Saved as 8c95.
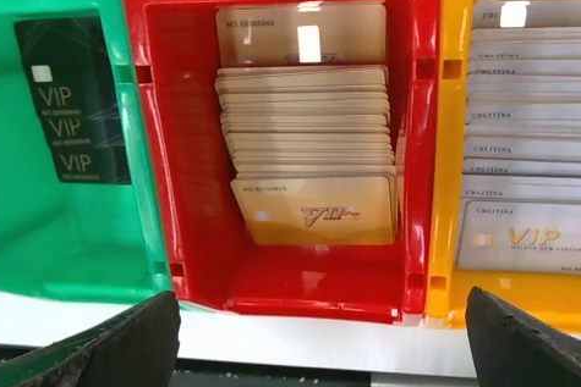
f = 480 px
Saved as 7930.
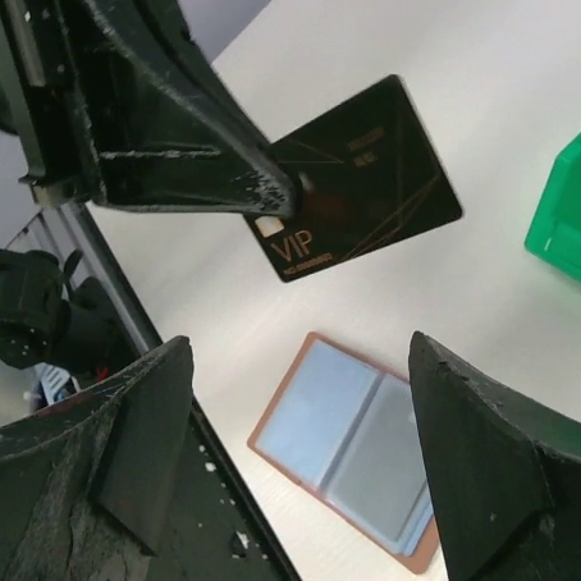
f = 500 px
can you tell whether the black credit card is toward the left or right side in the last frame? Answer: Right
